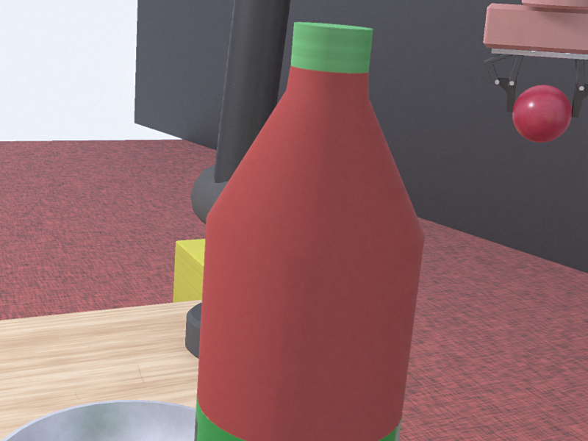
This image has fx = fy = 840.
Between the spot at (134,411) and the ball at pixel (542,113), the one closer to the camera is the spot at (134,411).
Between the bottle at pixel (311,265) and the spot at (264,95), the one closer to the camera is the bottle at pixel (311,265).
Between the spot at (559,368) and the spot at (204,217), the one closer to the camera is the spot at (204,217).
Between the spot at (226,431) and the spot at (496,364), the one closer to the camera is the spot at (226,431).
